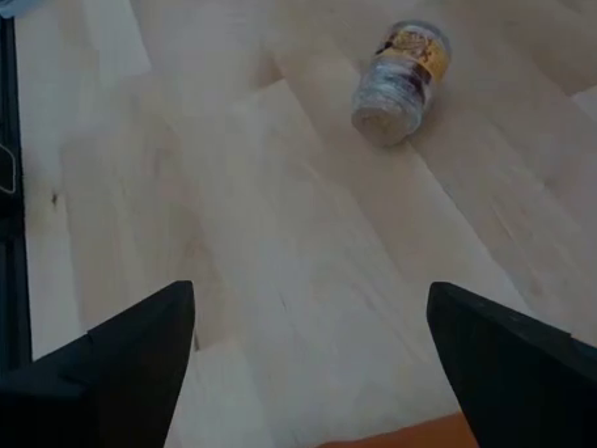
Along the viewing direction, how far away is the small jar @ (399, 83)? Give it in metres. I'd estimate 0.221 m.
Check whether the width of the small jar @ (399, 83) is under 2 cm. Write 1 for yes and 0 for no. 0
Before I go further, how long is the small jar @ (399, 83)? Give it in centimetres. I'd guess 6.9 cm.
